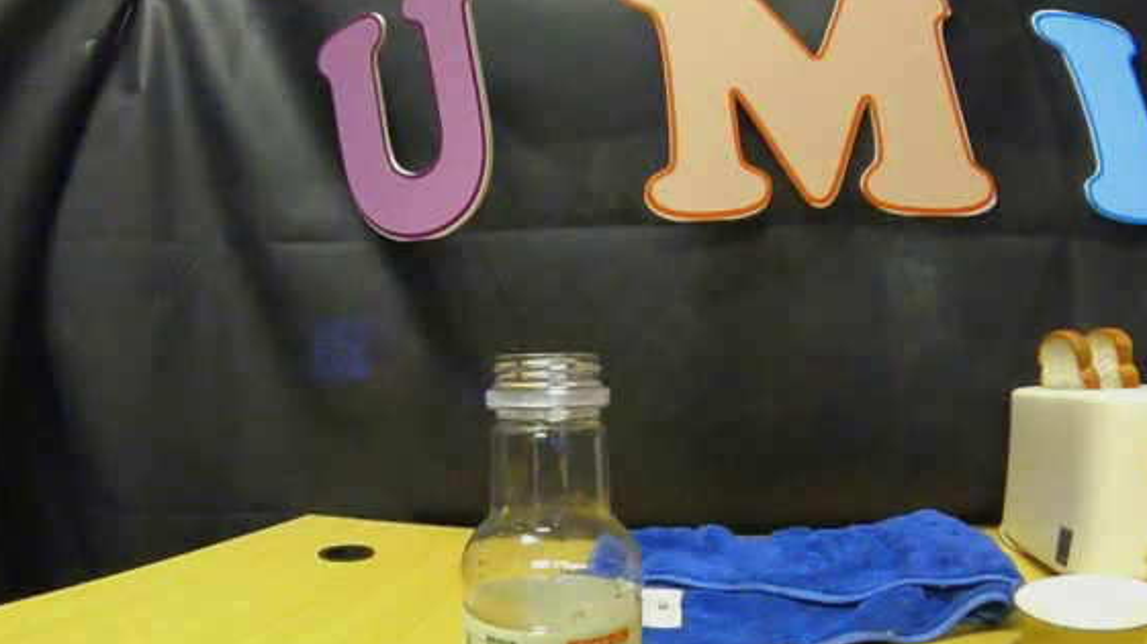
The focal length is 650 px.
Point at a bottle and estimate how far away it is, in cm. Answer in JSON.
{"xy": [551, 608], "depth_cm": 18.9}
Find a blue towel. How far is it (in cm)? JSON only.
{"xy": [820, 581], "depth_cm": 39.5}
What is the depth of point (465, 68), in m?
0.64
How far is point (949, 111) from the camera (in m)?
0.51
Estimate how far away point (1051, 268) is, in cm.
52.2
